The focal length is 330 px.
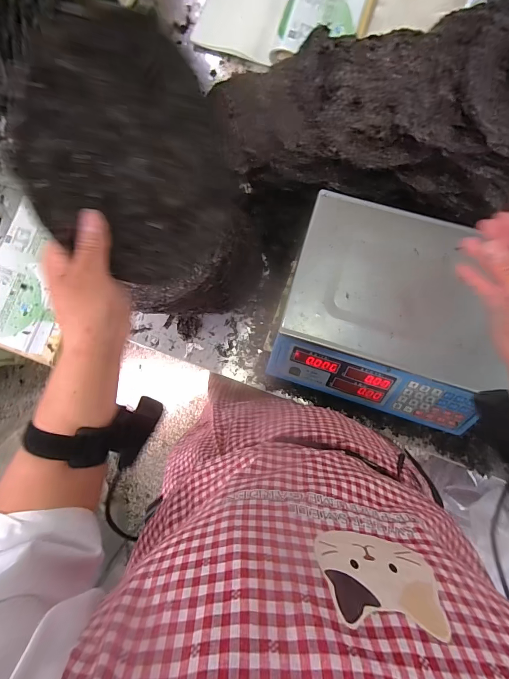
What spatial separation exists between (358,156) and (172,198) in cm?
29.5

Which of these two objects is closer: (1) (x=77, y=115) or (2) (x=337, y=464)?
(1) (x=77, y=115)

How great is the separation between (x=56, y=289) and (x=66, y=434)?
116 millimetres

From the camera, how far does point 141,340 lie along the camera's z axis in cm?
67.9

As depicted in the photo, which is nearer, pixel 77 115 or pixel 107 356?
pixel 77 115

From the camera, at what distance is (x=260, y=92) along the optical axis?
52.0cm

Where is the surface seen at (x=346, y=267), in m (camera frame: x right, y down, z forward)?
(0.134, -0.106, 0.470)

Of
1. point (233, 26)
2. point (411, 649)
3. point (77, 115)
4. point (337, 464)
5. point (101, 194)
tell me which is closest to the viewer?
point (411, 649)

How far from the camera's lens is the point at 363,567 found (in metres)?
0.189

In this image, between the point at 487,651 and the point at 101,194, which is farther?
the point at 101,194

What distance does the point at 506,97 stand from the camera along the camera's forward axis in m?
0.368

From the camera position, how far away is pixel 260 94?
0.520m

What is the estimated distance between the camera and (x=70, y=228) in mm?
244

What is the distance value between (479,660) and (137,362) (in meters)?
1.340

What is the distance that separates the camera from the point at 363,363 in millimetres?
504

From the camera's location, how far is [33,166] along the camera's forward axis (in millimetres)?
211

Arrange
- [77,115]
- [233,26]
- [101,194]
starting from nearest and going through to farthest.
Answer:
[77,115]
[101,194]
[233,26]

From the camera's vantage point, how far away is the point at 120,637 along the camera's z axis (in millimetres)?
161

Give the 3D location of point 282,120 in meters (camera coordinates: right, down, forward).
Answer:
(0.044, -0.345, 0.497)

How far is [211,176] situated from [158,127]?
71 mm

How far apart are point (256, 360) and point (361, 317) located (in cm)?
25.8

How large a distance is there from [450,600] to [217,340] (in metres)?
0.542

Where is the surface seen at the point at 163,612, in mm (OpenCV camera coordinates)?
(-44, 133, 168)
